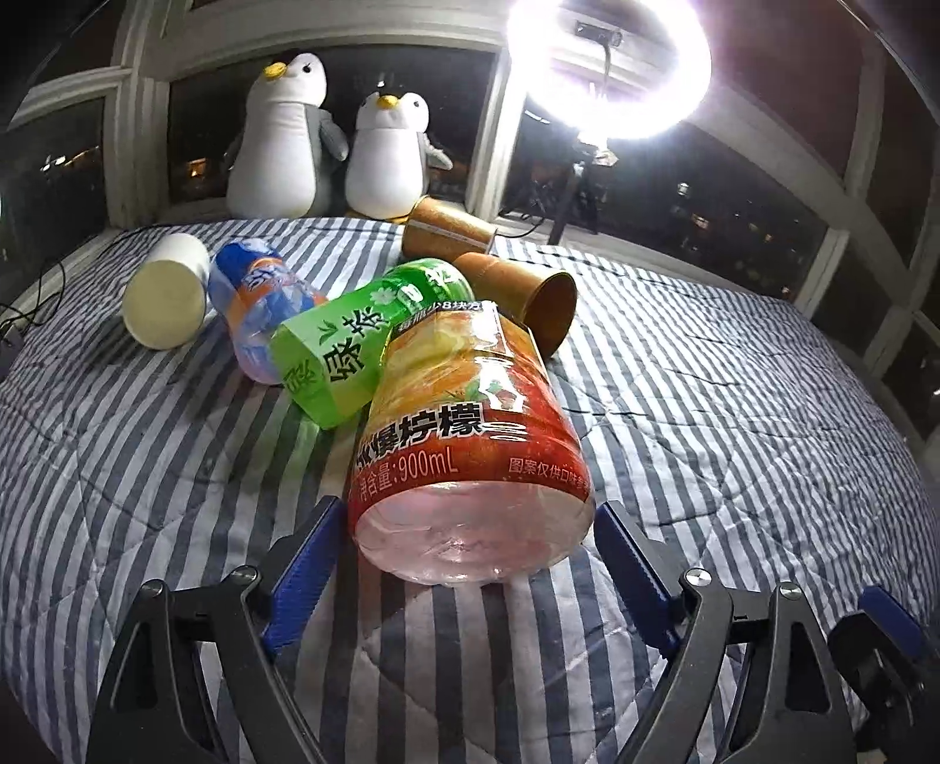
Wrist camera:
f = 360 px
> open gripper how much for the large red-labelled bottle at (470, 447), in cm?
That'd be about 6.9 cm.
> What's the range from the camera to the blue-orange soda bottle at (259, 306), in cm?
Approximately 16.4 cm.
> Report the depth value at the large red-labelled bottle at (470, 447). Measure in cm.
Estimated at 9.1 cm.
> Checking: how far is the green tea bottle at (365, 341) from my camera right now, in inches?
The camera is 6.5 in from the green tea bottle at (365, 341).
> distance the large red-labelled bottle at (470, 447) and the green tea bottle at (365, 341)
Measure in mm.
99 mm
